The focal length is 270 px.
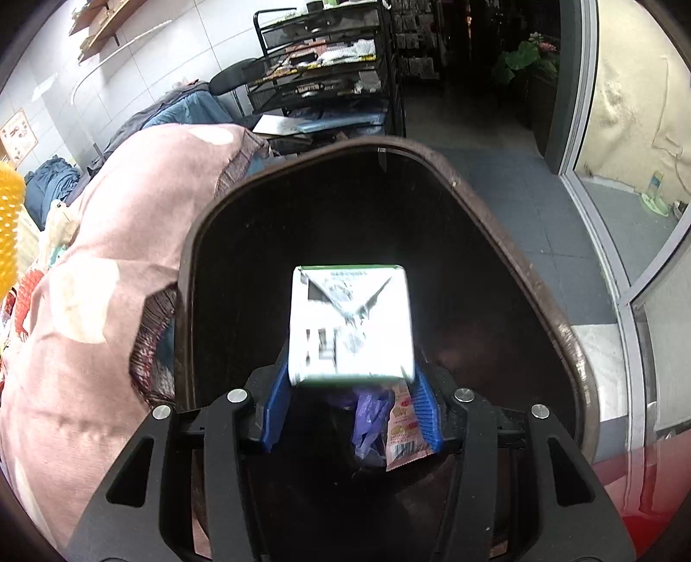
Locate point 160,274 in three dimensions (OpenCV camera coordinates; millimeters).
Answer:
(-126, -4, 149)

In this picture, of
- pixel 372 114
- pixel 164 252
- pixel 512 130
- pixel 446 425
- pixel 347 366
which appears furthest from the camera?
pixel 512 130

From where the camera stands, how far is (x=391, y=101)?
61.9cm

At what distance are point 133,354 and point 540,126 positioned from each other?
6.790 feet

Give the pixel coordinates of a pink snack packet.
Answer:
[404,428]

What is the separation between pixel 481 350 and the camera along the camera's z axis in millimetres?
186

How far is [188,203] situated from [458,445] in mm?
266

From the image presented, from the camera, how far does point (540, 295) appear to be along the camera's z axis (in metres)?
0.110

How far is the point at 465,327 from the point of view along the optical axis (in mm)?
210

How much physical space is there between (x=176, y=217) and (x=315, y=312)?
0.182 metres

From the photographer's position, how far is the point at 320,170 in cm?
22.2

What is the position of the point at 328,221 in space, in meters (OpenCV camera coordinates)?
(-0.017, -0.059, 0.261)

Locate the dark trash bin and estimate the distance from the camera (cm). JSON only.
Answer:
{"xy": [454, 182], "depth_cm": 16.3}

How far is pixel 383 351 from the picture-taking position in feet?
0.308

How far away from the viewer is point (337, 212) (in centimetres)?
25.6

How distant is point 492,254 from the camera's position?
0.139m

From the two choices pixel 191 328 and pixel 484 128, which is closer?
pixel 191 328

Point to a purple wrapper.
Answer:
(367, 420)

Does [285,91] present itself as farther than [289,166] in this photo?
Yes

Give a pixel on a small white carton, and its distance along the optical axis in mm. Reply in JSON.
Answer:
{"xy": [351, 325], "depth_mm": 99}

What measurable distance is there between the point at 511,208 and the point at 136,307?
1247mm
